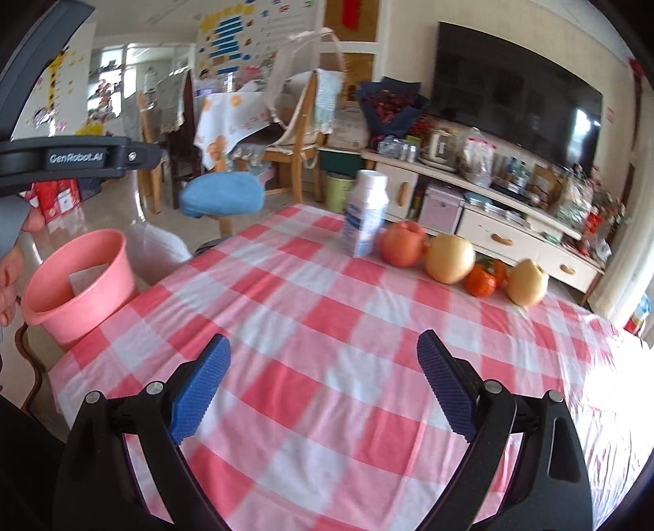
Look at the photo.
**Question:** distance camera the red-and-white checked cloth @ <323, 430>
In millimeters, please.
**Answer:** Roughly 181 millimeters.

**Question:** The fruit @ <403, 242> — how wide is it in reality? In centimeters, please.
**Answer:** I'd put it at 6.6 centimeters.

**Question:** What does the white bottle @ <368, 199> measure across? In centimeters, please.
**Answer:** 6.0 centimeters wide.

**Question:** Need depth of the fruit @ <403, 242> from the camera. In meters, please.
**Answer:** Approximately 0.363 meters.

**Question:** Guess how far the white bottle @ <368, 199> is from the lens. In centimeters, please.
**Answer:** Roughly 34.8 centimeters.

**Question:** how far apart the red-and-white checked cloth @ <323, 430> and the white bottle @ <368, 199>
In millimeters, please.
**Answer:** My estimate is 296 millimeters.

